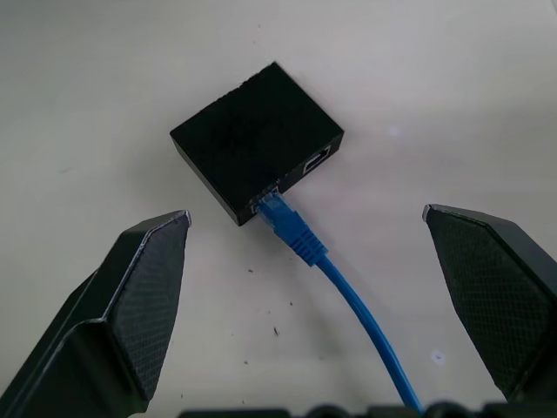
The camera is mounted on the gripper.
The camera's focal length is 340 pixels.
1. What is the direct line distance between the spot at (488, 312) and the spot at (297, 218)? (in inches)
2.9 in
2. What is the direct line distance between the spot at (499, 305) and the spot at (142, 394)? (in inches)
2.9 in
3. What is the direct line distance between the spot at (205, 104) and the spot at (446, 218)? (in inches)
4.7 in
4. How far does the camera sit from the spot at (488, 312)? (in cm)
7.3 cm
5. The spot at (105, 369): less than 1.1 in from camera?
nope
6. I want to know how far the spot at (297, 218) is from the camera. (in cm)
13.5 cm
